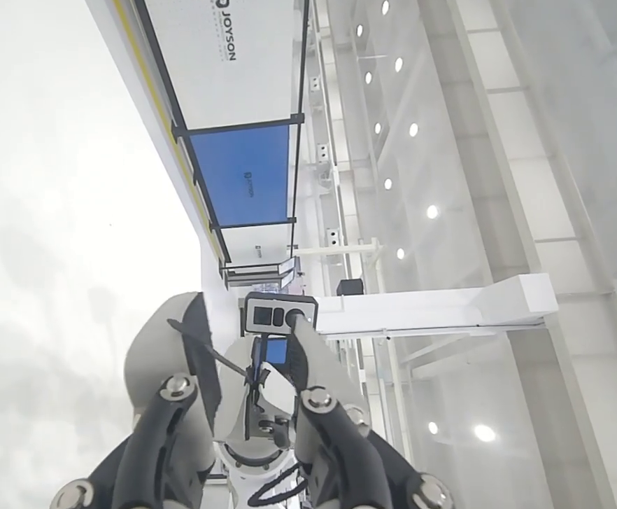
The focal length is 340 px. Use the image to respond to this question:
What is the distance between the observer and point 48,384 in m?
0.222

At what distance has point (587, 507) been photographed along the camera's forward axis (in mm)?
2241

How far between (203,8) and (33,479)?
2352mm

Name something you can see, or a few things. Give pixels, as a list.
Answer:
- zip tie (222, 363)

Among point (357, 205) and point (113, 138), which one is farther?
point (357, 205)

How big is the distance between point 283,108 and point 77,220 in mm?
2415

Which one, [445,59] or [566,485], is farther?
[445,59]

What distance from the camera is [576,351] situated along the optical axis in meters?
2.469

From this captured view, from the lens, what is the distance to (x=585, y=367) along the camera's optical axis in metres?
2.414

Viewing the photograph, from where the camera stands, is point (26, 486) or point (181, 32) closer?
point (26, 486)

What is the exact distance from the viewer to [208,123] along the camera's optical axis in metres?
2.524

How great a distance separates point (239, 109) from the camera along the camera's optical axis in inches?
97.08

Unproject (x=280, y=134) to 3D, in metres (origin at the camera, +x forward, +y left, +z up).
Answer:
(2.673, 0.230, 0.900)

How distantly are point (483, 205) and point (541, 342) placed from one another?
1.480 m

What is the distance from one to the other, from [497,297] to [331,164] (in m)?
3.836

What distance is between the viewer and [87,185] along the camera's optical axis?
0.330 meters

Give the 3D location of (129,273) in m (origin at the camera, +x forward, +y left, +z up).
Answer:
(0.407, 0.246, -0.023)

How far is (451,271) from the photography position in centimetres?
392.3
